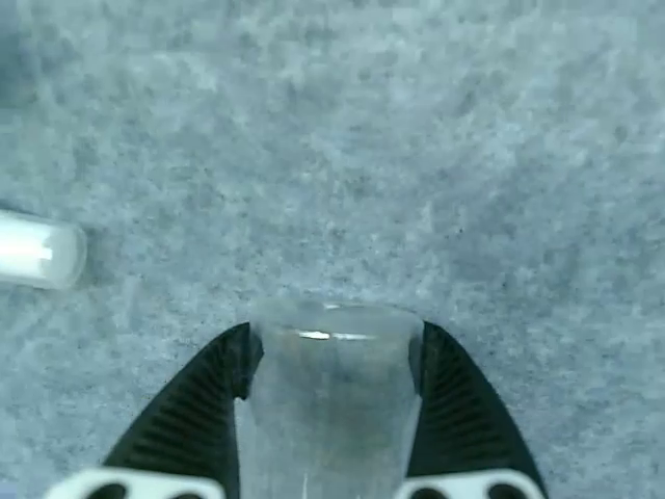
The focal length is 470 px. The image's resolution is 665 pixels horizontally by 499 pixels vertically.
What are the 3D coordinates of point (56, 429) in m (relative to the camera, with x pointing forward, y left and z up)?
(0.162, 0.099, -0.062)

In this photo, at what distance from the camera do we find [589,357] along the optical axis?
131 millimetres

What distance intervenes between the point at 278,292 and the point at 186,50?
0.063 metres

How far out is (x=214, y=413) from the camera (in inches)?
3.69

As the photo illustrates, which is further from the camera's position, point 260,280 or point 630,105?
point 260,280

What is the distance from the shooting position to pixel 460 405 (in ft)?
0.313

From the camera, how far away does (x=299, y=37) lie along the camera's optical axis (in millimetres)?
99

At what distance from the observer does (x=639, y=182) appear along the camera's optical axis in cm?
10.7

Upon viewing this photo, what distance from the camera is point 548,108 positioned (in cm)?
10.2

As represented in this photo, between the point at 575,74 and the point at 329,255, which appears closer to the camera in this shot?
the point at 575,74

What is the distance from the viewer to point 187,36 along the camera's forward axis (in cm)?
10.0

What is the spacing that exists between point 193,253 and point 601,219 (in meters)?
0.103

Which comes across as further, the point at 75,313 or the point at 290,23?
the point at 75,313

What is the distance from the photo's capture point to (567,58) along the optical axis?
0.097 meters

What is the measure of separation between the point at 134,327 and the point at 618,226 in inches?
5.25

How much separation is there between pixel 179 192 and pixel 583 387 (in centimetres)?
12.4

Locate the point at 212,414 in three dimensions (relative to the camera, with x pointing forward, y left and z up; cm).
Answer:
(9.3, 2.6, -3.3)

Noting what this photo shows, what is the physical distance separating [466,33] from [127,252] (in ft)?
0.326

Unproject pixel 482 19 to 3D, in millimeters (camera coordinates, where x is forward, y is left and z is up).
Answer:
(95, -28, 47)

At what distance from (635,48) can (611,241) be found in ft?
0.144

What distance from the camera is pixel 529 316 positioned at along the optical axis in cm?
12.6
